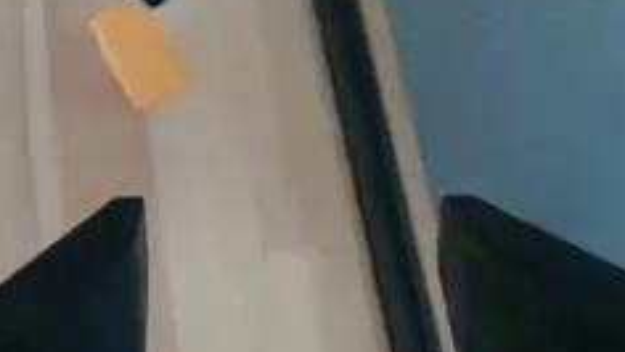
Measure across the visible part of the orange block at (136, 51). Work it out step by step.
Physical size ≈ 5.6 cm
Edges: (118, 10), (160, 104)
Size in pixels = sqrt((160 - 118)^2 + (104 - 10)^2) = 103 px
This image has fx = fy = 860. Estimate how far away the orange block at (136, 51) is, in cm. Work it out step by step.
Distance = focal length * physical size / size in pixels = 860 * 5.6 / 103 = 46.8 cm
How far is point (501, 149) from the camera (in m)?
1.287
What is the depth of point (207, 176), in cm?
43.6
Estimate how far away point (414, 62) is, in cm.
132.2
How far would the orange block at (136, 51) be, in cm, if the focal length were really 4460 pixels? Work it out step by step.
Distance = focal length * physical size / size in pixels = 4460 * 5.6 / 103 = 242.5 cm
